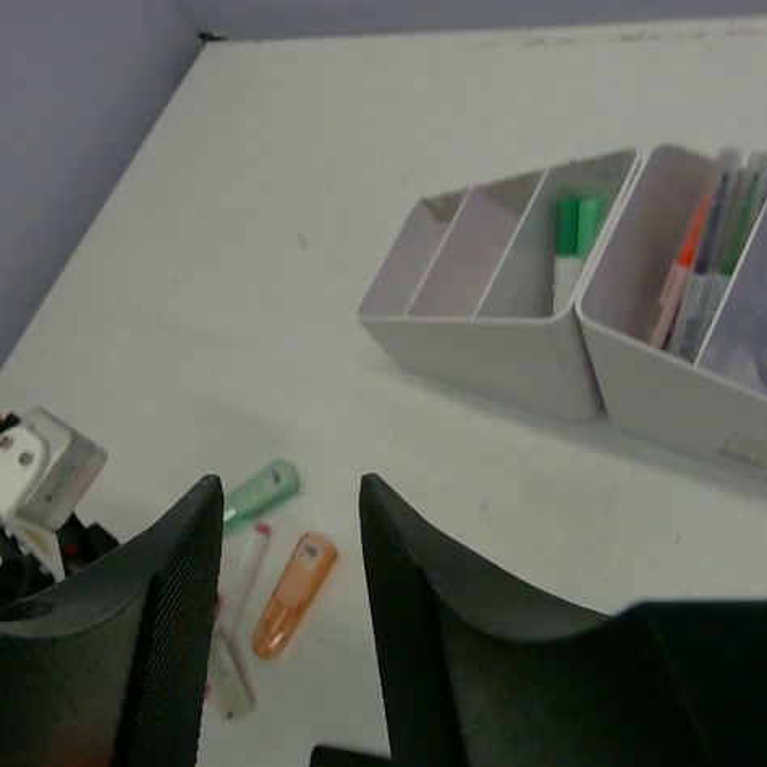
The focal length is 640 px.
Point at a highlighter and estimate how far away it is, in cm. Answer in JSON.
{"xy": [314, 554], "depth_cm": 41.2}
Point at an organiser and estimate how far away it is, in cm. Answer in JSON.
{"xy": [491, 227], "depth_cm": 37.1}
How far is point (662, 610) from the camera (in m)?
0.034
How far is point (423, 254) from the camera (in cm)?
41.5
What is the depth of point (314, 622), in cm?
40.7
